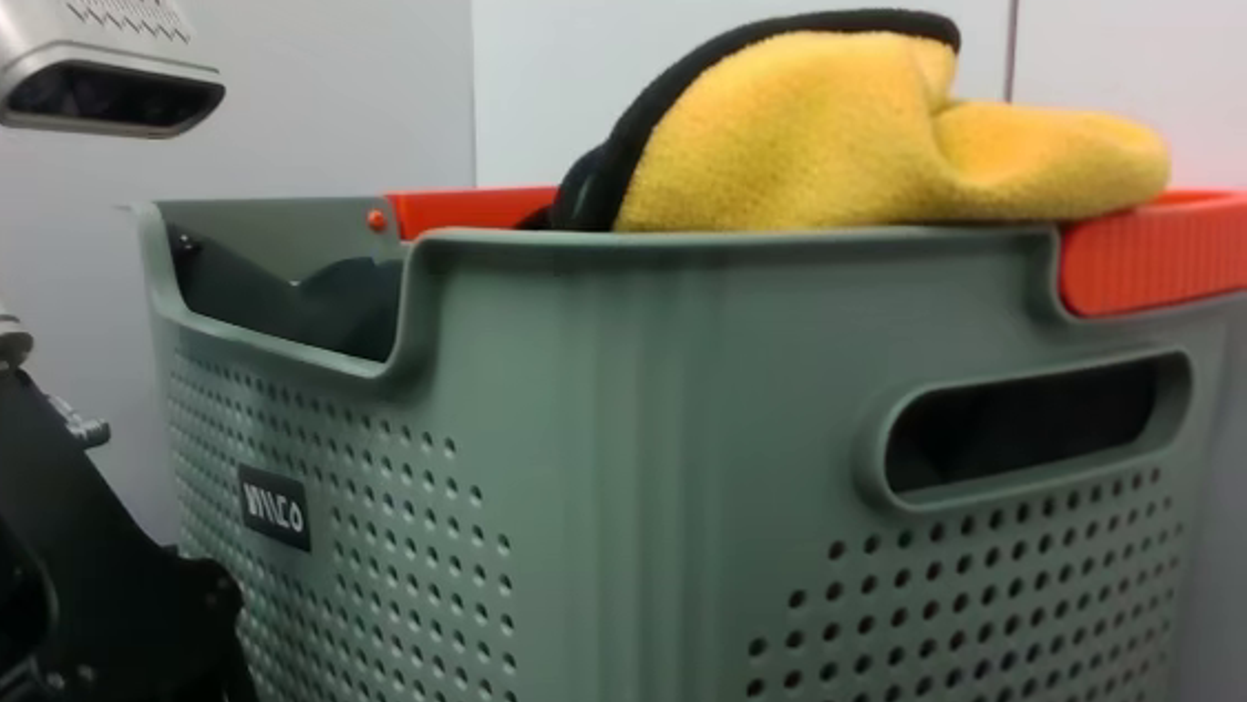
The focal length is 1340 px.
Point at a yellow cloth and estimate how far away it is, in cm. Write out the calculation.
Pixel: (811, 131)
Edges: (653, 135), (1120, 118)
Apparent size = sqrt((1120 - 653)^2 + (135 - 118)^2) = 467 px
Physical size: about 11.3 cm
Depth = focal length * physical size / apparent size = 1340 * 11.3 / 467 = 32.4 cm
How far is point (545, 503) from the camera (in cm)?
30.7
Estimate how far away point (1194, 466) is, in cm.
39.8
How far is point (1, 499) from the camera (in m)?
0.356
